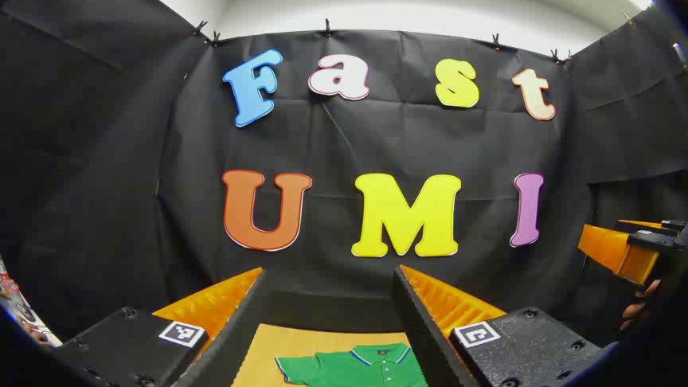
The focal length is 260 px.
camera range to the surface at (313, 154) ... 785 mm
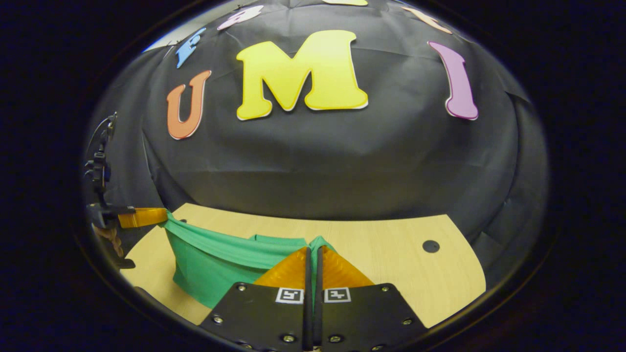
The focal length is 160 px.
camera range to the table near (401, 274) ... 244 mm
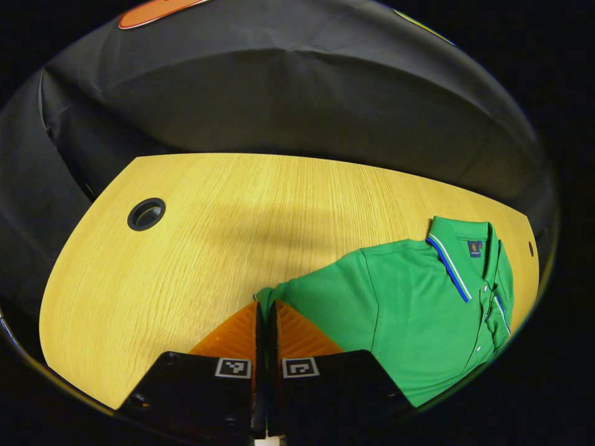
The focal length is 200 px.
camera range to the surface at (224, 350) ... 74 mm
